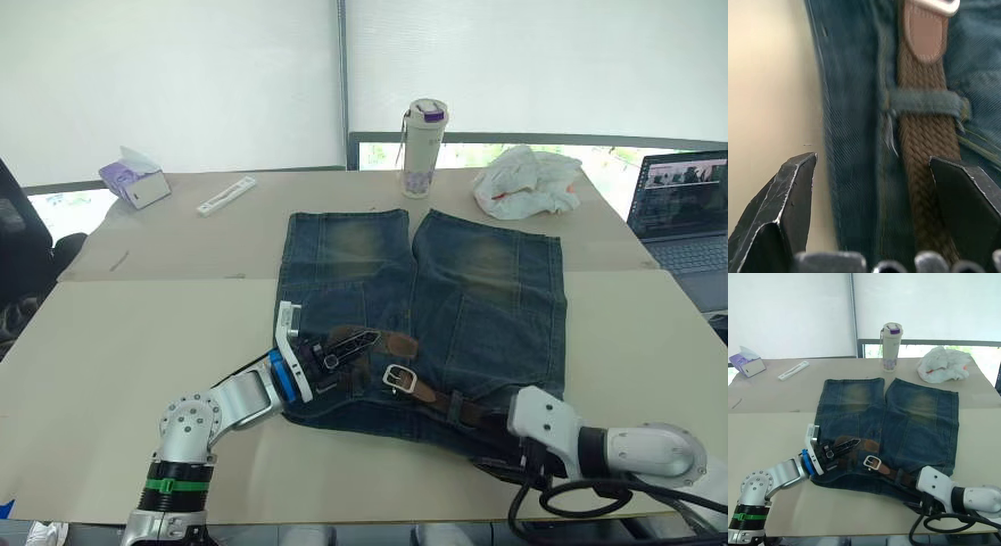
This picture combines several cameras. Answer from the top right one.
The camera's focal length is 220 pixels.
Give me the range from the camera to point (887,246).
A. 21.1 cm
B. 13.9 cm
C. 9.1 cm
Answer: C
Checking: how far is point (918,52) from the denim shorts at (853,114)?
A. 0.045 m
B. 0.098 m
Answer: A
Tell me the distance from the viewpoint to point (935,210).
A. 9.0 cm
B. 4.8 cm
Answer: A
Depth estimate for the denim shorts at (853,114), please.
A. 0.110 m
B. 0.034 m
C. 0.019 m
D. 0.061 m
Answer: A
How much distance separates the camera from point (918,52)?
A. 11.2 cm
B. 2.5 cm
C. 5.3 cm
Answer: A
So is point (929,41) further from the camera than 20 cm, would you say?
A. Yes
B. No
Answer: B
